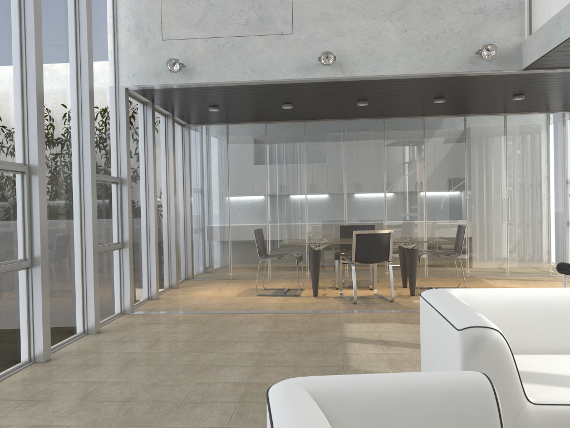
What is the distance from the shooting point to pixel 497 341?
6.96ft

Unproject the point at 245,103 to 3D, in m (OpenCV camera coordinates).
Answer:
(-0.55, -1.55, 6.91)

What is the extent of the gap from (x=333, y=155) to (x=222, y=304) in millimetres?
3392

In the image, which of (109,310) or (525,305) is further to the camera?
(109,310)

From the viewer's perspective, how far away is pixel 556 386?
2.26 meters

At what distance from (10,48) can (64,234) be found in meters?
1.67

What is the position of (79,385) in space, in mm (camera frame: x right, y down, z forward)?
(-1459, 1214, 3501)

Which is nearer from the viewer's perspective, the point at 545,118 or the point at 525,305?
the point at 525,305

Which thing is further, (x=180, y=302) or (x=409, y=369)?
(x=180, y=302)

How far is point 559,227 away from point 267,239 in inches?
190

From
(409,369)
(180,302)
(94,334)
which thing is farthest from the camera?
(180,302)

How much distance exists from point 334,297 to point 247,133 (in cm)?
339

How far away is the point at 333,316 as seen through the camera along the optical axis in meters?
5.53

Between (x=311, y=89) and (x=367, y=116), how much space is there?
2235mm

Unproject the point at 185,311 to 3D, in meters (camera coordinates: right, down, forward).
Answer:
(-1.20, 1.17, 5.92)

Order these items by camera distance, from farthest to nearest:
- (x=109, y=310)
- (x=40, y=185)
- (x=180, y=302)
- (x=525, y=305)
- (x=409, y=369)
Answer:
1. (x=180, y=302)
2. (x=109, y=310)
3. (x=40, y=185)
4. (x=409, y=369)
5. (x=525, y=305)

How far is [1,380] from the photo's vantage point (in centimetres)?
364

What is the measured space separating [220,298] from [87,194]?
8.21ft

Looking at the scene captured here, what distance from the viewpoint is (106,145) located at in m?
5.55

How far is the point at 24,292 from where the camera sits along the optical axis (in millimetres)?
3989

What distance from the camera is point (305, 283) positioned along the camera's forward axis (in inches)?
313

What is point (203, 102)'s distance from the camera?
6.78 meters

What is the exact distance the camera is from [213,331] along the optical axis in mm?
4964
